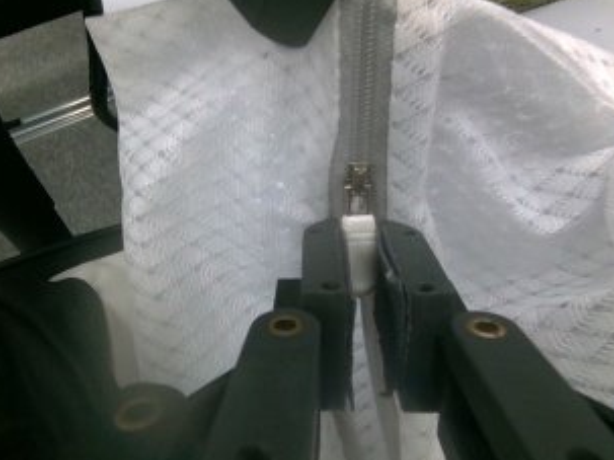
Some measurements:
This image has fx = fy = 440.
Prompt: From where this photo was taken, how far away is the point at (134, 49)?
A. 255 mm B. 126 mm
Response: B.

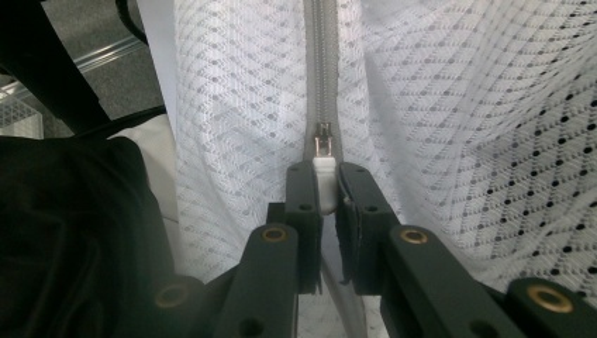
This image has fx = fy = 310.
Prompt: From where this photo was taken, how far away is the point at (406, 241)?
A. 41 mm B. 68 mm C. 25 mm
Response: B.

